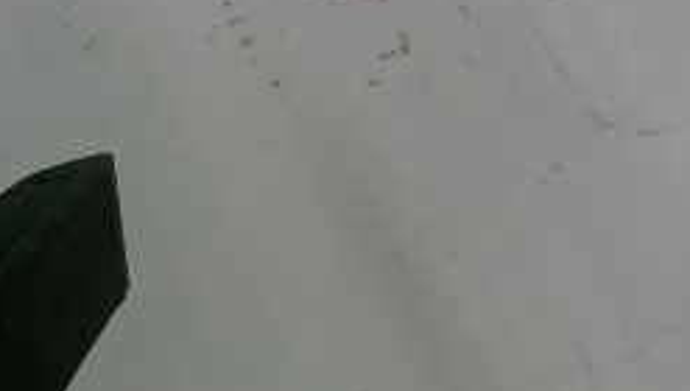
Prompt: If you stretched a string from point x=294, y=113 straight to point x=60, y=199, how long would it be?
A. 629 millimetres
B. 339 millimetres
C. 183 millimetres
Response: C

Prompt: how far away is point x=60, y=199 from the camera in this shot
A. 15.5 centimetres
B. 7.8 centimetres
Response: B

